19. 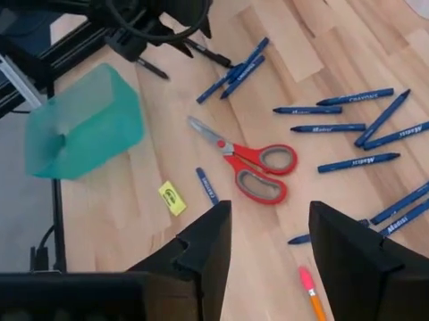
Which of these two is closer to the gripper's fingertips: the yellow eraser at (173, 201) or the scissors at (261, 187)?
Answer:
scissors
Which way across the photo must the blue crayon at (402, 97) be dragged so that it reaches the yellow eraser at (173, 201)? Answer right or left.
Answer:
left
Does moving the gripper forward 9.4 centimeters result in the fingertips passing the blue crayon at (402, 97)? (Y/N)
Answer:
N
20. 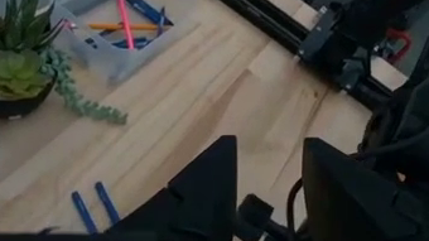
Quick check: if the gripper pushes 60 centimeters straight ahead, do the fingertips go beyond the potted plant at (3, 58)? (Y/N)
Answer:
Y
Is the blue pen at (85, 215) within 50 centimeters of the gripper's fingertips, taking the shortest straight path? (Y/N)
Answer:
Y
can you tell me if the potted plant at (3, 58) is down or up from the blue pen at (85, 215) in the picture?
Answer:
up
